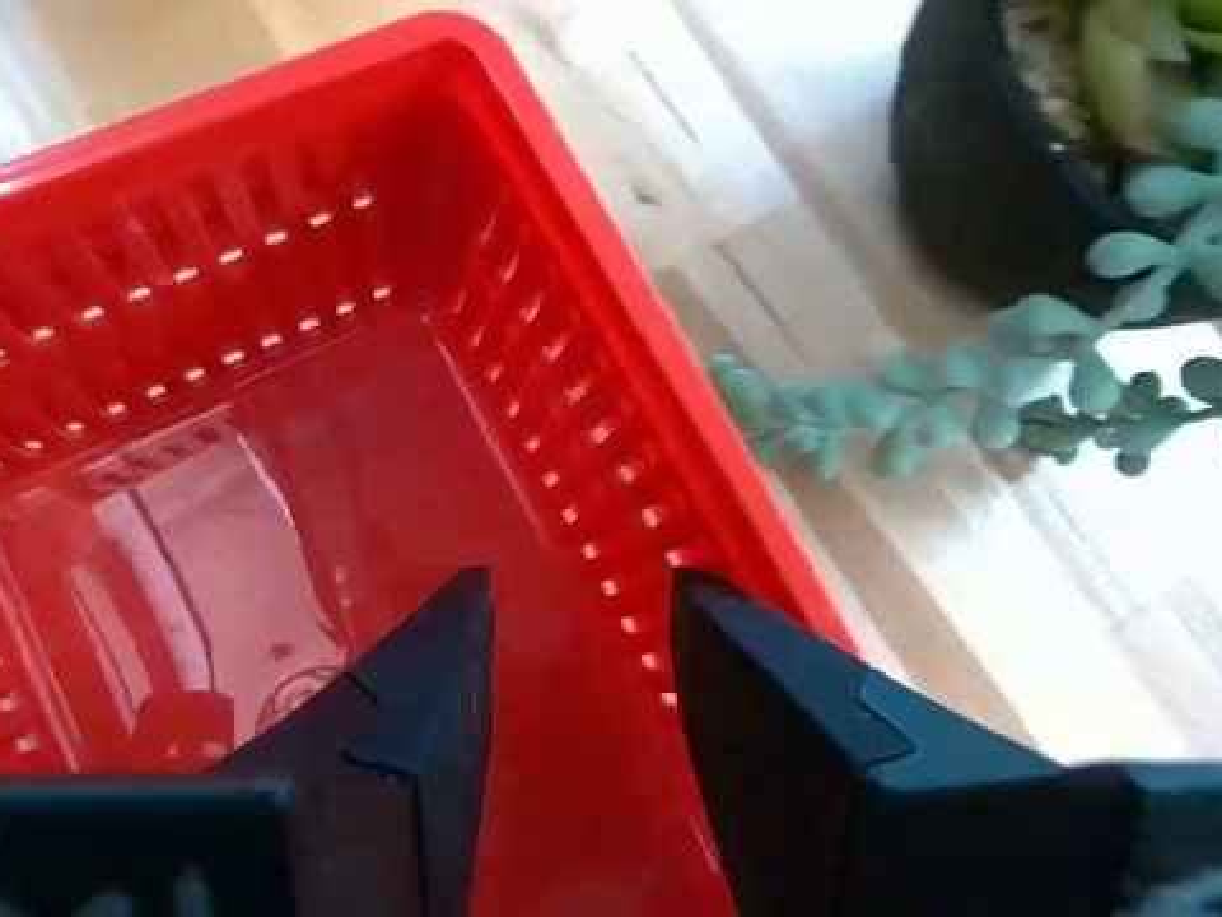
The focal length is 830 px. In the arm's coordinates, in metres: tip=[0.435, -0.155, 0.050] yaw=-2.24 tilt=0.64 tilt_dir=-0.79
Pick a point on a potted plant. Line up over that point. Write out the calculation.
Potted plant: at (1118, 220)
Where the gripper would land: (538, 630)
Gap right in the image ≈ 0.090 m
Gap up in the image ≈ 0.064 m
Image right, in the arm's axes = (cos(yaw), sin(yaw)) = (cos(-2.24), sin(-2.24)) = (-0.620, -0.784)
Image up, in the arm's axes = (-sin(yaw), cos(yaw)) = (0.784, -0.620)
Move = gap right × image right + gap up × image up = 0.090 × (-0.620, -0.784) + 0.064 × (0.784, -0.620) = (-0.006, -0.110) m
New position = tip + move = (0.435, -0.155) + (-0.006, -0.110) = (0.429, -0.265) m
Length of the move = √((-0.006)² + (-0.110)²) = 0.110 m
Lined up already (within 0.02 m)? 0.110 ≥ 0.02, so no
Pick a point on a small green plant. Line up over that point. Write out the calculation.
Small green plant: at (1220, 194)
Where the gripper would land: (538, 630)
Gap right in the image ≈ 0.098 m
Gap up in the image ≈ 0.063 m
Image right, in the arm's axes = (cos(yaw), sin(yaw)) = (cos(-2.24), sin(-2.24)) = (-0.620, -0.784)
Image up, in the arm's axes = (-sin(yaw), cos(yaw)) = (0.784, -0.620)
Move = gap right × image right + gap up × image up = 0.098 × (-0.620, -0.784) + 0.063 × (0.784, -0.620) = (-0.011, -0.116) m
New position = tip + move = (0.435, -0.155) + (-0.011, -0.116) = (0.424, -0.271) m
Length of the move = √((-0.011)² + (-0.116)²) = 0.117 m
Lined up already (within 0.02 m)? 0.117 ≥ 0.02, so no
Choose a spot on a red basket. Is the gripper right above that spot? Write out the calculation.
Red basket: at (248, 368)
Where the gripper would land: (538, 630)
Gap right in the image ≈ -0.058 m
Gap up in the image ≈ 0.049 m
Image right, in the arm's axes = (cos(yaw), sin(yaw)) = (cos(-2.24), sin(-2.24)) = (-0.620, -0.784)
Image up, in the arm's axes = (-sin(yaw), cos(yaw)) = (0.784, -0.620)
Move = gap right × image right + gap up × image up = -0.058 × (-0.620, -0.784) + 0.049 × (0.784, -0.620) = (0.074, 0.015) m
New position = tip + move = (0.435, -0.155) + (0.074, 0.015) = (0.509, -0.140) m
Length of the move = √(0.074² + 0.015²) = 0.076 m
Lined up (within 0.02 m)? 0.076 ≥ 0.02, so no
